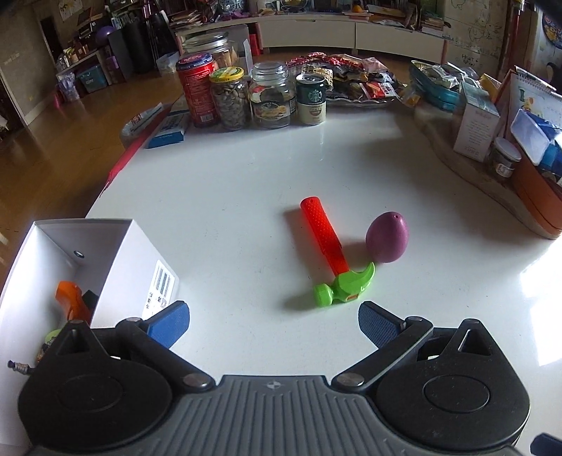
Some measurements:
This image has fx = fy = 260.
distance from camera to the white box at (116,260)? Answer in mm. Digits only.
190
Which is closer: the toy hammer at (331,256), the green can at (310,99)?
toy hammer
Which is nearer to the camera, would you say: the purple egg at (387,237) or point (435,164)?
purple egg at (387,237)
